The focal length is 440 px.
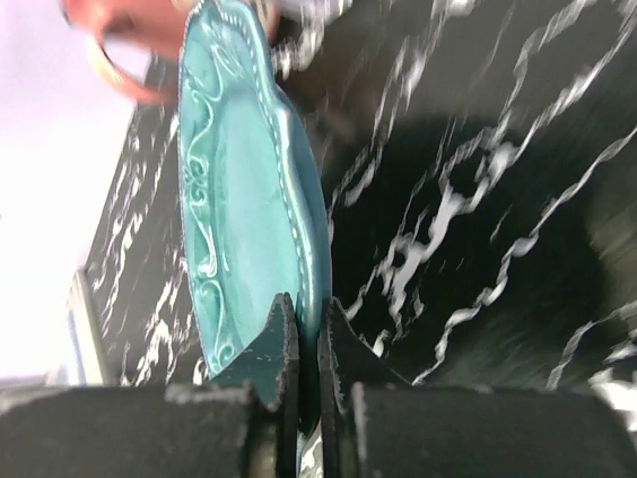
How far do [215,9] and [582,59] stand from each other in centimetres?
13.6

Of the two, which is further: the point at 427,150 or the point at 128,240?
the point at 128,240

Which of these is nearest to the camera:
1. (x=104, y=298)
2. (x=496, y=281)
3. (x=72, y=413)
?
(x=72, y=413)

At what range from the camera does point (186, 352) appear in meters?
0.381

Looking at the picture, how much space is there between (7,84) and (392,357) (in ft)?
1.579

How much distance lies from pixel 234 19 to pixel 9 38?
0.404 meters

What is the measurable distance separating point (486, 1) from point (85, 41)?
428 millimetres

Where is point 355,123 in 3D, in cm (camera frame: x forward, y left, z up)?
(24.4, -2.0, 6.3)

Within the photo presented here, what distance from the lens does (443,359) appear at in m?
0.195

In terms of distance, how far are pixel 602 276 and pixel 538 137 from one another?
5.7 cm

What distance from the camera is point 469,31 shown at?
0.195m

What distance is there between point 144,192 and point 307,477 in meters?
0.339

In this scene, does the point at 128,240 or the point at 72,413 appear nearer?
the point at 72,413

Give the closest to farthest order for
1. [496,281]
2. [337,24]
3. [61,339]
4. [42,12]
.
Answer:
1. [496,281]
2. [337,24]
3. [42,12]
4. [61,339]

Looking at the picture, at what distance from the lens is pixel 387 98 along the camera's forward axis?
8.96 inches

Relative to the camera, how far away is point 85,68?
476 mm

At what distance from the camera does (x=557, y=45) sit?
16.7 cm

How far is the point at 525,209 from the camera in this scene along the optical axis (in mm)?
172

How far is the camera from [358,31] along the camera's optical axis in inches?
9.68

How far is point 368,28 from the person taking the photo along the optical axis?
240mm

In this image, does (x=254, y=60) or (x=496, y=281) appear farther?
(x=496, y=281)

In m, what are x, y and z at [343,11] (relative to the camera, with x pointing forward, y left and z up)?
(0.256, -0.015, 0.131)

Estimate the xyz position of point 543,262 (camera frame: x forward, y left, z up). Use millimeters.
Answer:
(166, -85, -9)
